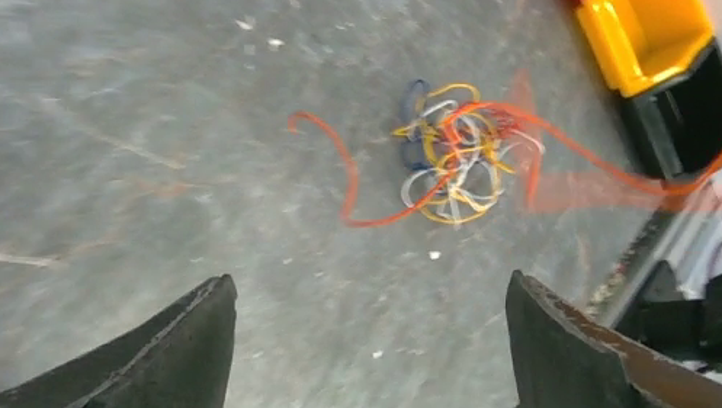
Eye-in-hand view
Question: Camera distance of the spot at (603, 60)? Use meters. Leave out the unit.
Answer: 0.708

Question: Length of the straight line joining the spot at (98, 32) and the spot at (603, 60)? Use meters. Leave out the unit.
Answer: 0.551

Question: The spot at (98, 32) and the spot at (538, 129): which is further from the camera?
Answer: spot at (538, 129)

